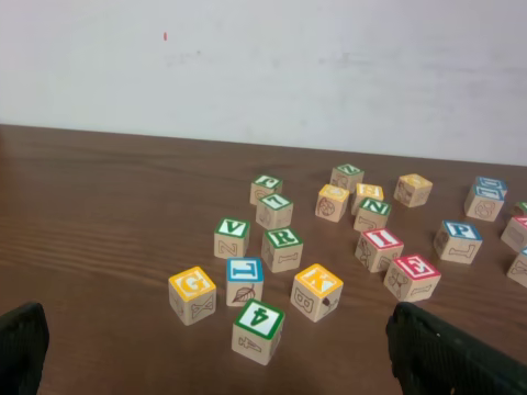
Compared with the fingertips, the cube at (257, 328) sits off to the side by 0.03 m to the right.
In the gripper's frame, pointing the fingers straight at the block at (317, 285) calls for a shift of 0.09 m to the right and 0.12 m down.
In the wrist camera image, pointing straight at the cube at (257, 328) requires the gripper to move down.
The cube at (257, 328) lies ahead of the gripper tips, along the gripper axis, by 0.12 m.
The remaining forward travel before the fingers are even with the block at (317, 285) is 0.16 m.
